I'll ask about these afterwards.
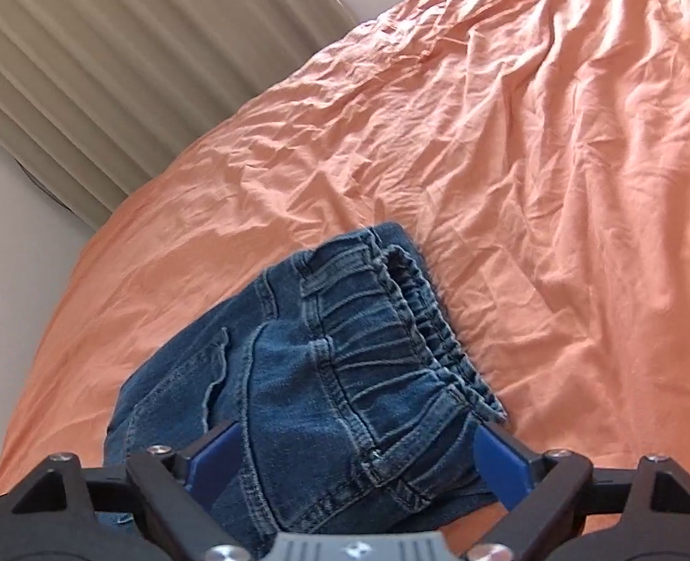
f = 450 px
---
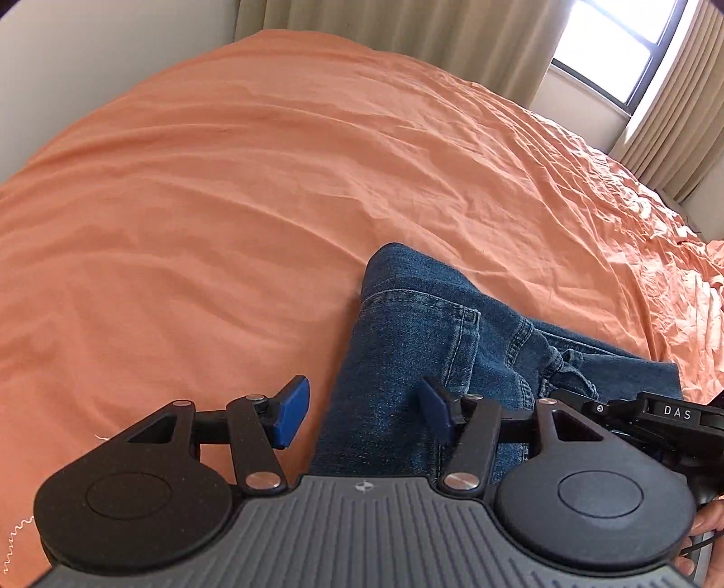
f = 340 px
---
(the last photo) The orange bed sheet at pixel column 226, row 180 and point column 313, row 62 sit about 0.44m from each other.
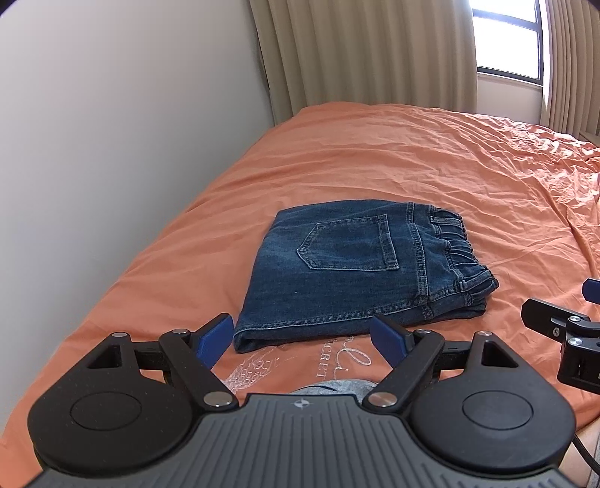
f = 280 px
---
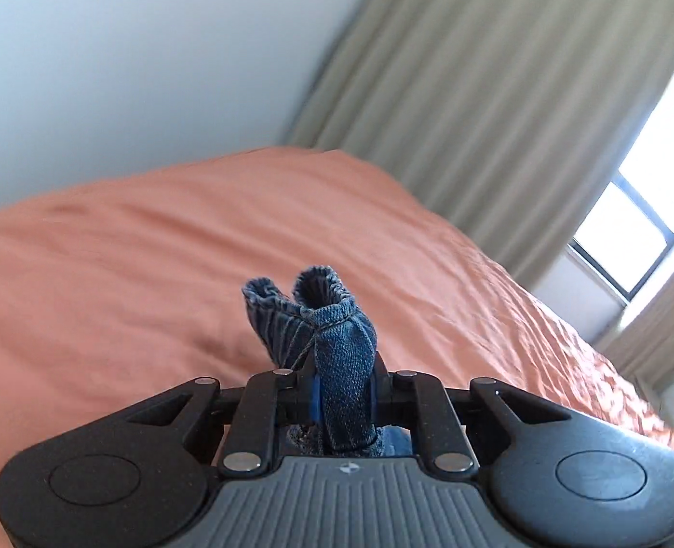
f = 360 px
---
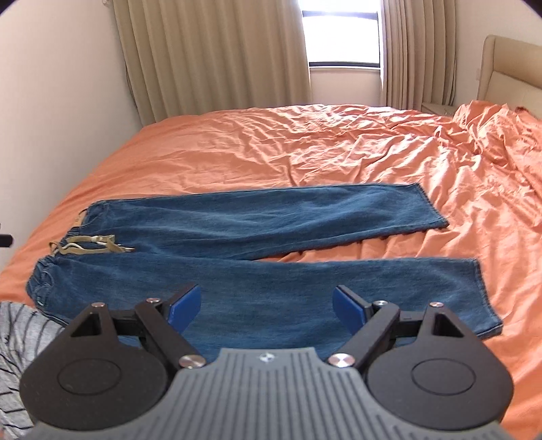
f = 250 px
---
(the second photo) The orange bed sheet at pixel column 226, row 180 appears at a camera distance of 0.29m.
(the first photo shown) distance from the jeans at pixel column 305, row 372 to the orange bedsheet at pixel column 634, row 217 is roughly 0.22m
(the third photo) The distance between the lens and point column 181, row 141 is 1.13m.
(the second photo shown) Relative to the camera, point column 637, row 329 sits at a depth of 0.33m.
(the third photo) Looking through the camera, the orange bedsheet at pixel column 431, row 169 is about 0.60m away.
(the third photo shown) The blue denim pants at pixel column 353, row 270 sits 0.36m from the camera.
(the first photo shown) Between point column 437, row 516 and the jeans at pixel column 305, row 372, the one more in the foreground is point column 437, row 516.
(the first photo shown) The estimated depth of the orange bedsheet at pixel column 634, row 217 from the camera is 0.23m.
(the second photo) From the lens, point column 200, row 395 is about 0.18m away.
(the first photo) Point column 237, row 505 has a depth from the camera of 0.23m.
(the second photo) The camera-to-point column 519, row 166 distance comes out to 0.46m.
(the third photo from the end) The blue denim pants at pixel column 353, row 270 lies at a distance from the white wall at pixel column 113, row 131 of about 0.97m.
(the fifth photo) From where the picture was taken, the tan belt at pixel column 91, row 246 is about 0.47m away.
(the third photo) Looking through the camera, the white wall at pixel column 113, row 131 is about 0.78m away.
